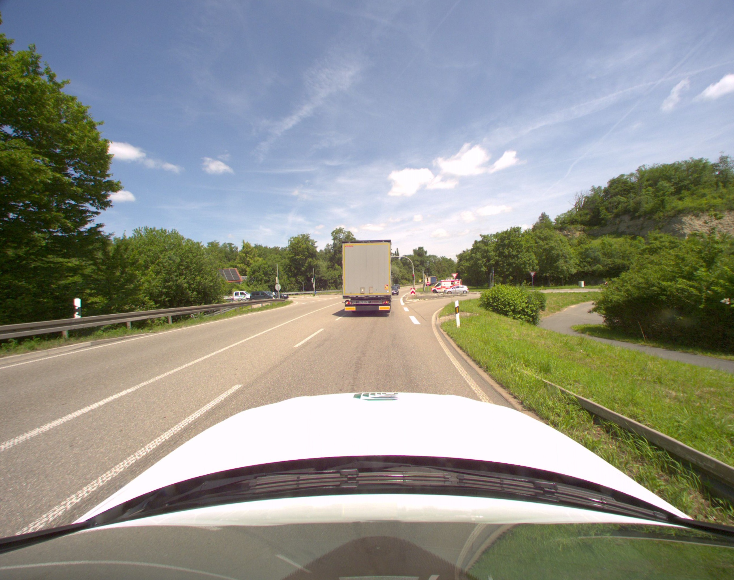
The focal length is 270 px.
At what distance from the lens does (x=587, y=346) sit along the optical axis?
699cm

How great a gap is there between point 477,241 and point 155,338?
62.6 metres

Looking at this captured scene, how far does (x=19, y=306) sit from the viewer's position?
8.40m

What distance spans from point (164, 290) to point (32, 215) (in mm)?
14807

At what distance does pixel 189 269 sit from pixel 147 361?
22.8m

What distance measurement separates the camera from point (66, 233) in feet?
32.6

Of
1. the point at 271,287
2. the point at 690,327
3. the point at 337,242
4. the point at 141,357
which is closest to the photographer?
the point at 141,357

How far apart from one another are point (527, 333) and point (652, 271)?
9.27 metres

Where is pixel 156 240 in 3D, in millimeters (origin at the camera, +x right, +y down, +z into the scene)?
(-17717, -3899, 22566)

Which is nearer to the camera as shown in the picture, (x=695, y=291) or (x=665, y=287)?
(x=695, y=291)

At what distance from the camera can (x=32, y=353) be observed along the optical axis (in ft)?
20.9

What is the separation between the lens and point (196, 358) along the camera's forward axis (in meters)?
6.17

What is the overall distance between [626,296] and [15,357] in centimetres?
2362

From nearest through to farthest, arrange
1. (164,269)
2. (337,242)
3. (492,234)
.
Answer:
1. (164,269)
2. (492,234)
3. (337,242)

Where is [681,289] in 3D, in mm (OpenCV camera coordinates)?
(12891, 38, 11431)

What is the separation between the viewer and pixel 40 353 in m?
6.49

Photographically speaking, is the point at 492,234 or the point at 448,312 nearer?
the point at 448,312

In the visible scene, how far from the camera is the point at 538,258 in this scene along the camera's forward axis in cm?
5678

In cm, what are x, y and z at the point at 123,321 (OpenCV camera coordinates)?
(-833, 109, 919)

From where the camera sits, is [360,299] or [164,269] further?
[164,269]

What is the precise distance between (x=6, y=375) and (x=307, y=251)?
6398 cm

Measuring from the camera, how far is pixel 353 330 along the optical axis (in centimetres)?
1000

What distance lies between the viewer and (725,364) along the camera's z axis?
8.23 m
